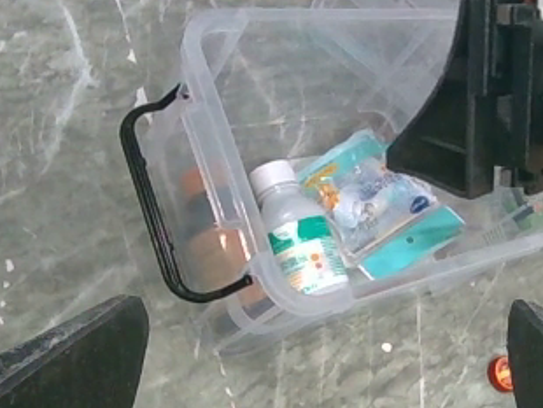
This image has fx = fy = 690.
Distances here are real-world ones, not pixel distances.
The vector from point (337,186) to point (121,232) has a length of 139 millimeters.
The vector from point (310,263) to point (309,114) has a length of 146 millimeters.
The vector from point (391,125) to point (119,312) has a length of 427 millimeters.
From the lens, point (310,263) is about 408 millimeters away.
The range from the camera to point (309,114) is 513 millimeters.
